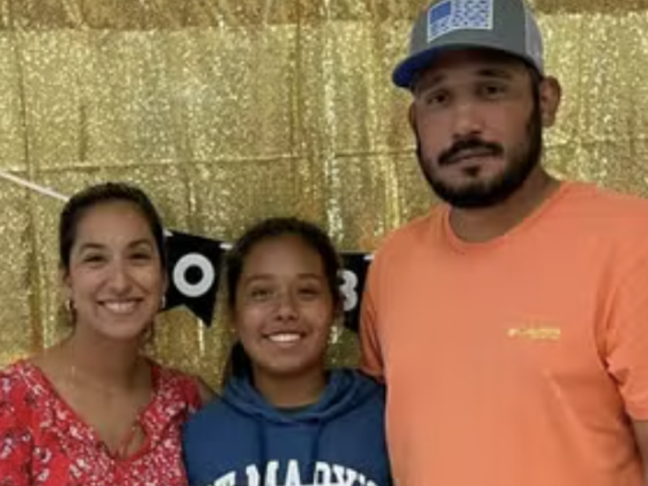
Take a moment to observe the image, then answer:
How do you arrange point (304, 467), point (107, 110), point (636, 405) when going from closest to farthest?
point (636, 405)
point (304, 467)
point (107, 110)

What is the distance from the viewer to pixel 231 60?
198 cm

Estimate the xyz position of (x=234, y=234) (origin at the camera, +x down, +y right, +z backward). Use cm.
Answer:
(-1, -15, -201)

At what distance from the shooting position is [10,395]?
1526mm

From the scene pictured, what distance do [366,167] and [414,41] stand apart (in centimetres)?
56

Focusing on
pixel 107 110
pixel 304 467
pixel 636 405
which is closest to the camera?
pixel 636 405

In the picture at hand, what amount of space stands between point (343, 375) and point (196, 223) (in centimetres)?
48

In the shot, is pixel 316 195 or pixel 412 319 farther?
pixel 316 195

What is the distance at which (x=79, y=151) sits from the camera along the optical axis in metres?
1.98

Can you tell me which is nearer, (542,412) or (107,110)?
(542,412)

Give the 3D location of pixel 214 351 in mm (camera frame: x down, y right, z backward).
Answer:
(186, -187, -2042)

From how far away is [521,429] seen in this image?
1.35 m

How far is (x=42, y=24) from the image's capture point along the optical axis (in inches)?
77.2

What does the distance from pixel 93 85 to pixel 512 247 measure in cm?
87

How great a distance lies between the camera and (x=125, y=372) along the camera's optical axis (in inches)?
65.1

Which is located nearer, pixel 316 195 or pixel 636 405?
pixel 636 405

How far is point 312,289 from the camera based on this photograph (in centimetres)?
171

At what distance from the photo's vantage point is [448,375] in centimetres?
140

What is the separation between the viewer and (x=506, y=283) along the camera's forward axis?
1.38 m

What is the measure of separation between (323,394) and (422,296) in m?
0.26

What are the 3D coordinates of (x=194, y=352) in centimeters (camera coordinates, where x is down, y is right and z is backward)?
(19, -22, -204)

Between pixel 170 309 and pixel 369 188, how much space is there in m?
0.40

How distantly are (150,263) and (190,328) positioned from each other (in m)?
0.42
